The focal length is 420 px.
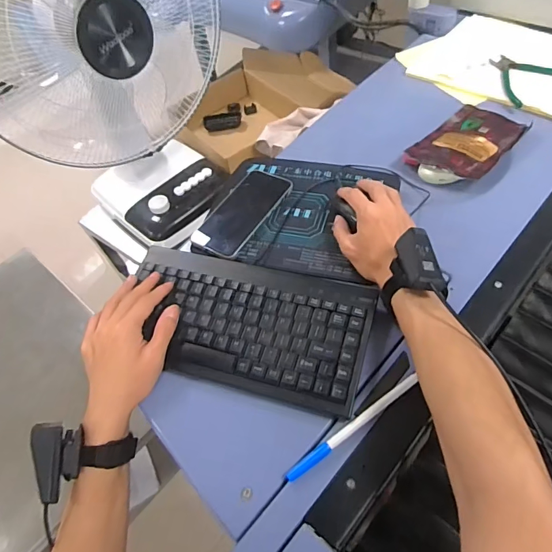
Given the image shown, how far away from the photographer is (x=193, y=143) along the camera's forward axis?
1.084 metres

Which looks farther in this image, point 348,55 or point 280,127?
point 348,55

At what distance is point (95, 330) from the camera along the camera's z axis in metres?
0.457

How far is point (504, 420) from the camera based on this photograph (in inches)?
11.16

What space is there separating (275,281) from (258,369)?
10.9 cm

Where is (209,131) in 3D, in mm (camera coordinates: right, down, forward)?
(-186, -406, 1175)

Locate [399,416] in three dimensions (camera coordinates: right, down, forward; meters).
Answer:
(0.121, 0.137, 0.410)

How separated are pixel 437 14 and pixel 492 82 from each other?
0.712ft

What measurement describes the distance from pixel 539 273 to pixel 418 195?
0.598 ft

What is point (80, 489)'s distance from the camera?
41.1 centimetres

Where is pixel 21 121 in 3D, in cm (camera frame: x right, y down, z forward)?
(-43.3, -26.2, 71.4)

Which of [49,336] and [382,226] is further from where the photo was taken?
[49,336]

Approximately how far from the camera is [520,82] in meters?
0.681

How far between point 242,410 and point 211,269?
179 mm

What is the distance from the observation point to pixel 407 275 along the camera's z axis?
0.412 m

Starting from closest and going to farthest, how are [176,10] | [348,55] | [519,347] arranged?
[519,347] → [176,10] → [348,55]

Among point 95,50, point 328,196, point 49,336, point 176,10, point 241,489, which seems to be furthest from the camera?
point 49,336

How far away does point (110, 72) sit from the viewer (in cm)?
71.7

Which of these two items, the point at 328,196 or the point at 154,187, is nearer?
the point at 328,196

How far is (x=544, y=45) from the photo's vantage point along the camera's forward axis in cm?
73.2

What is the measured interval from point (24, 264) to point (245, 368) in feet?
2.609

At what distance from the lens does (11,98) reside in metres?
0.689

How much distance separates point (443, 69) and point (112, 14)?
0.565m
